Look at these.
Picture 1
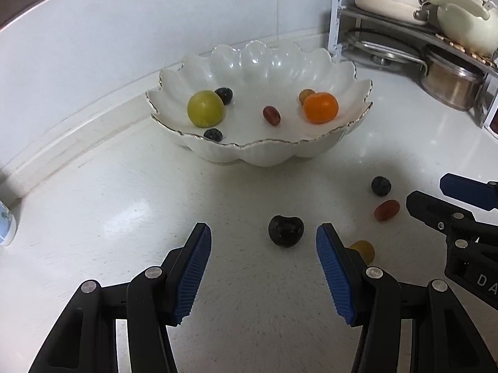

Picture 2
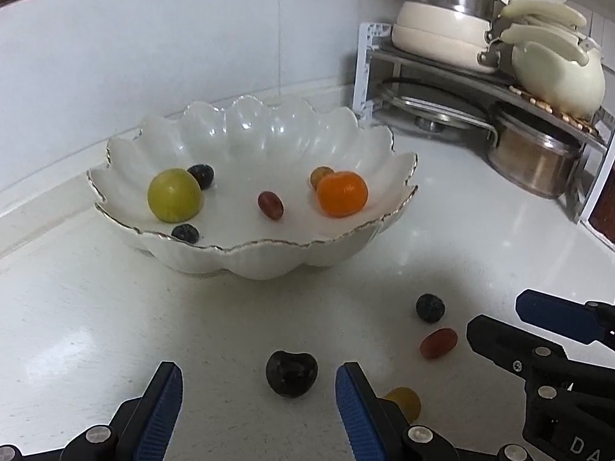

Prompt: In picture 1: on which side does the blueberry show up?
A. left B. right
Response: B. right

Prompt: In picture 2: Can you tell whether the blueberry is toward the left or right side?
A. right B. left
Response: A. right

